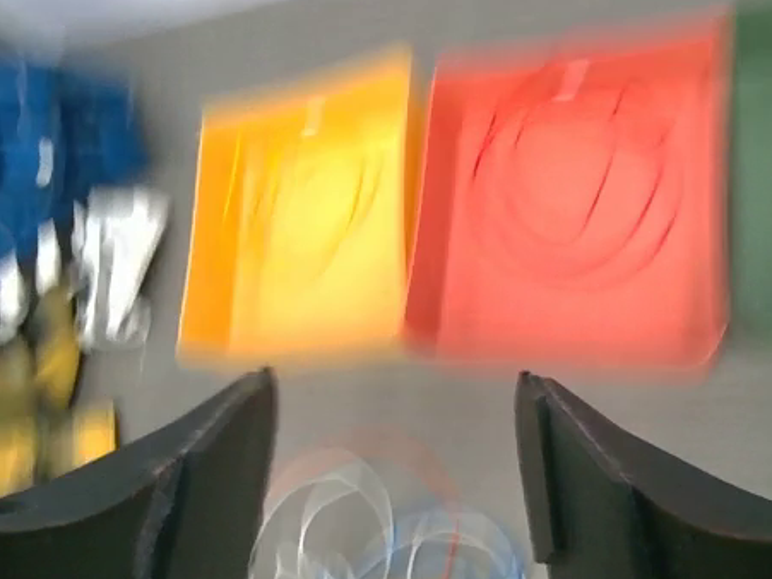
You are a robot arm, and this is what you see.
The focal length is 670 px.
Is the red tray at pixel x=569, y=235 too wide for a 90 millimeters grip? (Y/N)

Y

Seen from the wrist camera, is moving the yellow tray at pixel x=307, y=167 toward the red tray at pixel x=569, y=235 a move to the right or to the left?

right

